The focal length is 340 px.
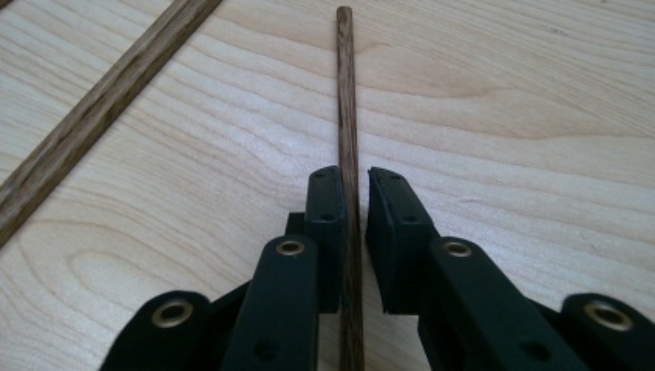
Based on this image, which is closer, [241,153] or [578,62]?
[241,153]

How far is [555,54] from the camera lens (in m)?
0.143

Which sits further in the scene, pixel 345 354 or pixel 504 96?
pixel 504 96

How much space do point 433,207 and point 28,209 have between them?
13.5 centimetres

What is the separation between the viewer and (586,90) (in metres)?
0.136

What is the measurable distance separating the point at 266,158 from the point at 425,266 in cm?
7.1

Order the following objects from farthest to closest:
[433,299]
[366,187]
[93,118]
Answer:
[93,118]
[366,187]
[433,299]

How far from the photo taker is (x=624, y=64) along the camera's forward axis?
0.142 meters

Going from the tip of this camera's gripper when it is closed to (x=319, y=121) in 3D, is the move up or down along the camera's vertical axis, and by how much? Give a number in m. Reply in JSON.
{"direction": "up", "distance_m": 0.031}

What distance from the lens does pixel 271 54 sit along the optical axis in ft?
0.463

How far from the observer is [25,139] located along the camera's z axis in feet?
0.404

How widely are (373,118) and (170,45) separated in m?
0.088

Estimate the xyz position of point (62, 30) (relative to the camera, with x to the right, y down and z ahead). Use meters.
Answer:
(-0.115, -0.068, 0.145)

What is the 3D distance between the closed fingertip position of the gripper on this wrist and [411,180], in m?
0.024

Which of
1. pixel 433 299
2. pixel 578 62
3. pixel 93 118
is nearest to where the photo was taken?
pixel 433 299

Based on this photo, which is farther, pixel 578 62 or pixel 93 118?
pixel 578 62

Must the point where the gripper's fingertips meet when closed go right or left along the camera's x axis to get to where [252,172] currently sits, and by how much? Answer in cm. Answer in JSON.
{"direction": "left", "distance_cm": 3.5}

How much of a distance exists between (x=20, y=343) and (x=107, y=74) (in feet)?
0.309

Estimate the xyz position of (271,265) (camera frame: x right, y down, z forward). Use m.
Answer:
(-0.011, 0.015, 0.065)

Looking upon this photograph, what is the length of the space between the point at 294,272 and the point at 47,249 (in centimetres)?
9.5

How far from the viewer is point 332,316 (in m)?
0.086

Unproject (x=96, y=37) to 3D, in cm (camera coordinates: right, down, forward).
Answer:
(-9.9, -6.4, 14.4)

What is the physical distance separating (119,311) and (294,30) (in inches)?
4.94

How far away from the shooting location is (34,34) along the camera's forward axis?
14.4cm

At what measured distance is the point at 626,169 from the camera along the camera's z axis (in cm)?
12.2

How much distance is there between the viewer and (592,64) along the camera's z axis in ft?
0.465

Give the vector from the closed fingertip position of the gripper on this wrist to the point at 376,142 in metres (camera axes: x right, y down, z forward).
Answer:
(0.009, -0.022, 0.012)
